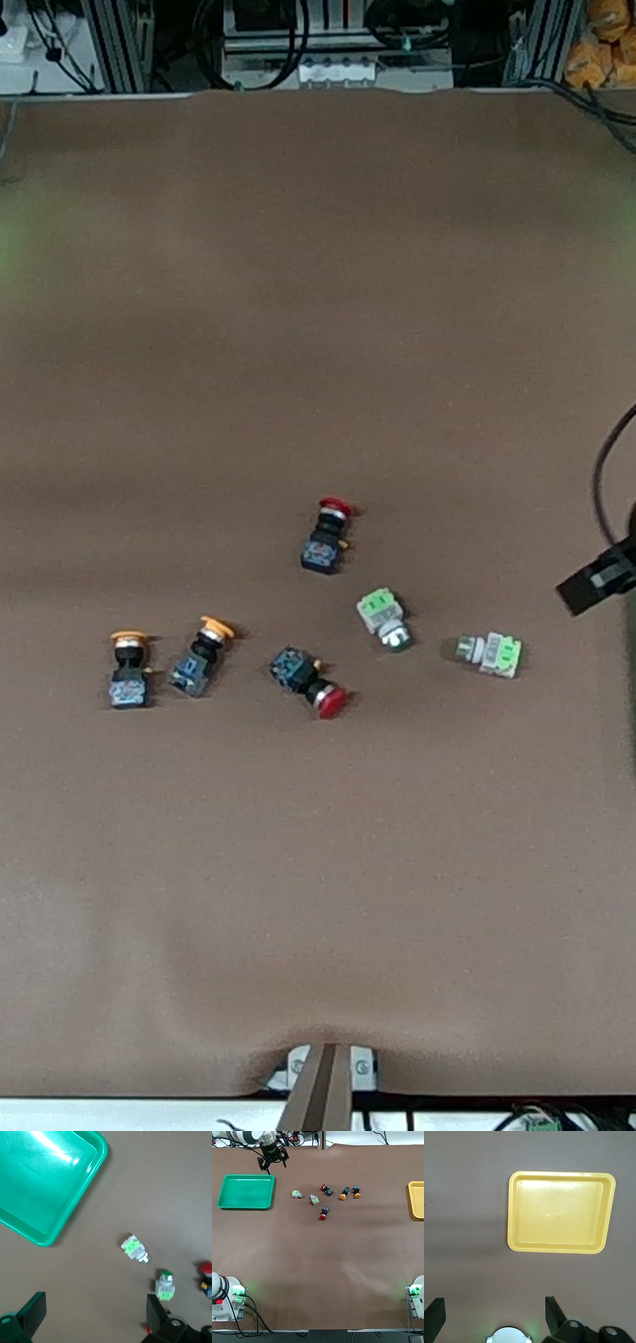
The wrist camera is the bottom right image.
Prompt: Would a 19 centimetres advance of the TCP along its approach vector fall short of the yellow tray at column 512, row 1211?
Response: yes

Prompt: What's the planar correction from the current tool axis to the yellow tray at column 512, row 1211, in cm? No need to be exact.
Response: right 4 centimetres, up 10 centimetres

